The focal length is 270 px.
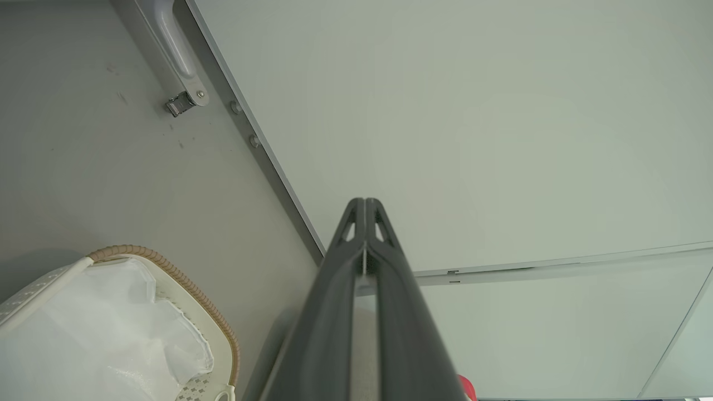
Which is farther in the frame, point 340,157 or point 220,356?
point 340,157

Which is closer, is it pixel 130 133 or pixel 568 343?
pixel 130 133

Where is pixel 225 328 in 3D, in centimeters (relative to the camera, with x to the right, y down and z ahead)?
(-20.6, 21.6, 41.7)

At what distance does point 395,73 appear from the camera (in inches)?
22.69

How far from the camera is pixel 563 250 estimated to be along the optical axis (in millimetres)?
743

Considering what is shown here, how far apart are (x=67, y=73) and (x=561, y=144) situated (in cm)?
92.5

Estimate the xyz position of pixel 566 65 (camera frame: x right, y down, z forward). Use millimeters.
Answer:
(401, -239, 502)

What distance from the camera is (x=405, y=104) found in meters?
0.608

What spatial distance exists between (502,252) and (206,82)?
0.922m

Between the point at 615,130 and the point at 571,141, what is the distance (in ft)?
0.266

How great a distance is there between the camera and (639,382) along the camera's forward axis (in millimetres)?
1017

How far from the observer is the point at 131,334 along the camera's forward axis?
0.372m

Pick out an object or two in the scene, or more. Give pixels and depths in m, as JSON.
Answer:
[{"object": "basket", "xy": [167, 267], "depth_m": 0.348}]

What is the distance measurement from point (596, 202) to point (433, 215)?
1.290 ft

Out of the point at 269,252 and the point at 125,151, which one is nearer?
the point at 125,151

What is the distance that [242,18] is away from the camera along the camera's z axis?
56.6cm

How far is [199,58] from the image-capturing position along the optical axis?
647 mm

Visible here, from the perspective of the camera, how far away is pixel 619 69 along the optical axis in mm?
483
